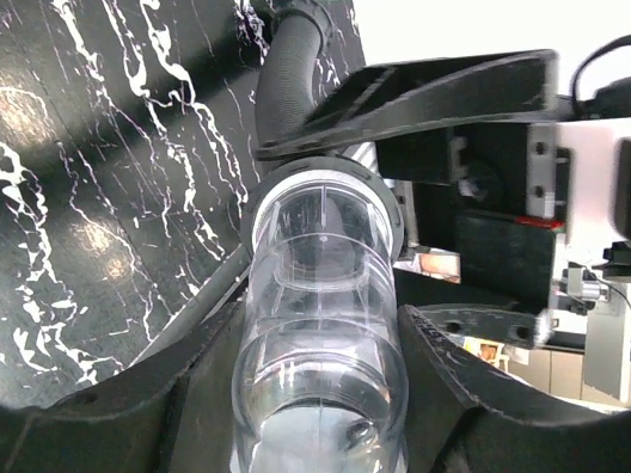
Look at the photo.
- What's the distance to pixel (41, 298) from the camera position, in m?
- 0.305 metres
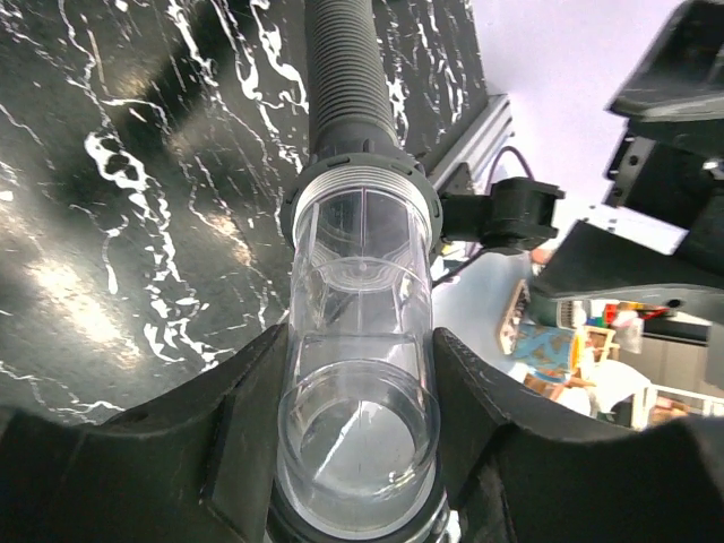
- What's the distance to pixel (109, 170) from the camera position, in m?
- 0.275 metres
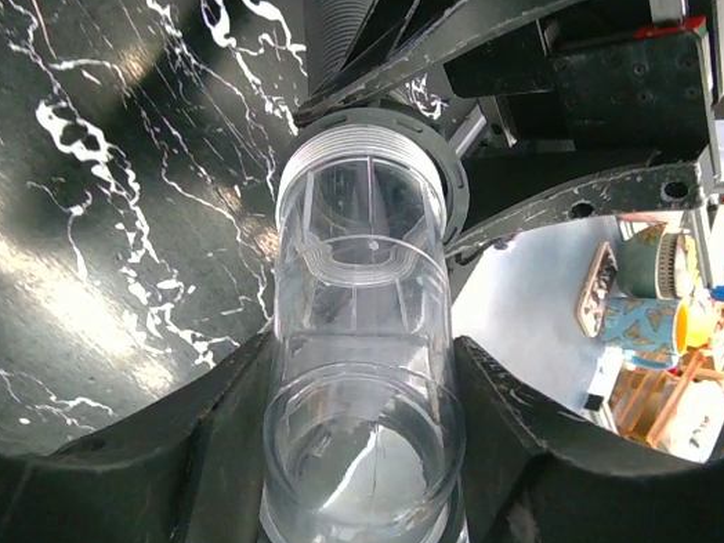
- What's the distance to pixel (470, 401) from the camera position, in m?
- 0.111 metres
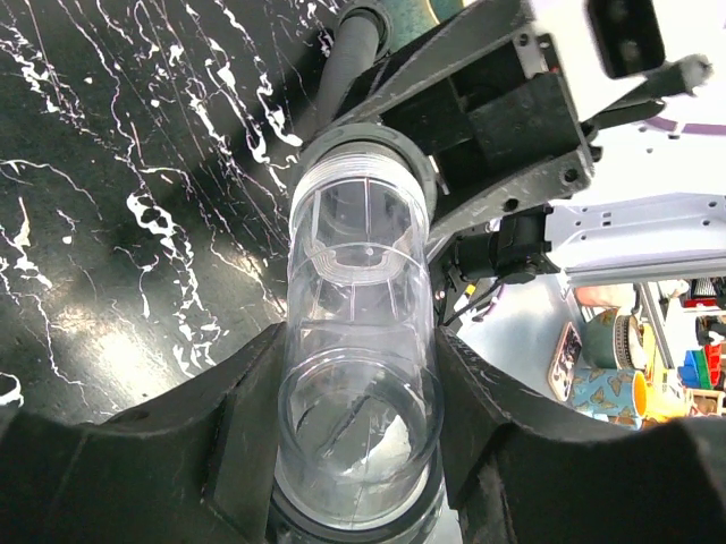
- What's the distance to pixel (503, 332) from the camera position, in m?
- 0.716 metres
